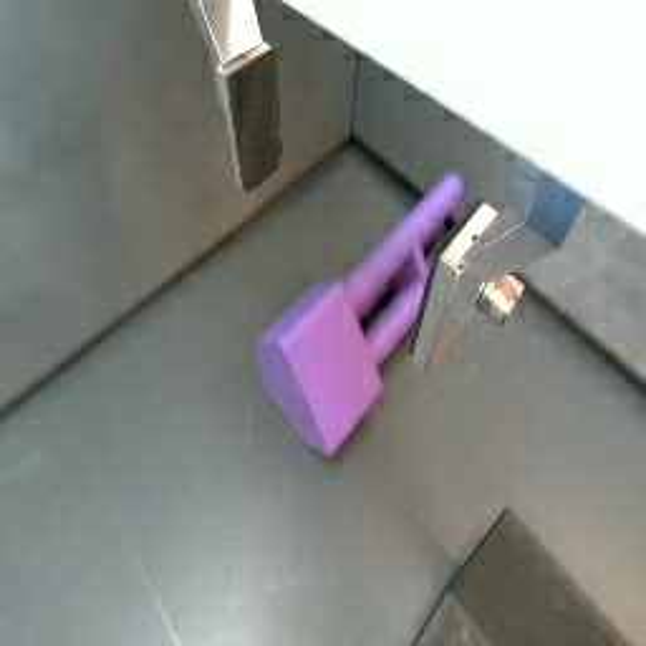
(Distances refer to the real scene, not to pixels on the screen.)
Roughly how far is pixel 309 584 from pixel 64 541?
12.2cm

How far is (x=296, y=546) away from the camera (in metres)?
0.19

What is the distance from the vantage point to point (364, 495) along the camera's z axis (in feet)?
0.67

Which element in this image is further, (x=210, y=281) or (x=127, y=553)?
(x=210, y=281)

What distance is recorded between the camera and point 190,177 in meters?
0.26

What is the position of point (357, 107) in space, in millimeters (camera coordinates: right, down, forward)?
(34, -130, 316)

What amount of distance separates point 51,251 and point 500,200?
277 mm

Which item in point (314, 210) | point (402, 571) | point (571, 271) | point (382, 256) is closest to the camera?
point (402, 571)

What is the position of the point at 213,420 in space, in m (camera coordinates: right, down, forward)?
(-0.058, 0.041, 0.222)

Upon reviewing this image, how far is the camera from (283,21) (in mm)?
279

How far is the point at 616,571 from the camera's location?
191 mm

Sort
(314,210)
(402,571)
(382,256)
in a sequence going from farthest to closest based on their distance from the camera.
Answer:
(314,210), (382,256), (402,571)

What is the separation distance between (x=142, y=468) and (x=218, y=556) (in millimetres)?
56

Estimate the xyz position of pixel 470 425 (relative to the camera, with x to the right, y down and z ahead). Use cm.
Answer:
(8.8, 4.4, 22.3)

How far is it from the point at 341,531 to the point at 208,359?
0.11 metres

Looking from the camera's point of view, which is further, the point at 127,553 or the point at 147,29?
the point at 147,29

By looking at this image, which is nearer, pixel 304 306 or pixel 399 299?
pixel 304 306

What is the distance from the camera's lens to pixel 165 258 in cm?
25.2

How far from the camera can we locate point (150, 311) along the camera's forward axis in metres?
0.25

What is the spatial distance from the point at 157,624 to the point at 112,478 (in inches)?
2.42

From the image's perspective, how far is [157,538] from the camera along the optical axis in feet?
0.64

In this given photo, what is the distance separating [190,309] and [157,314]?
21mm

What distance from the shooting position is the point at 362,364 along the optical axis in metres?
0.20
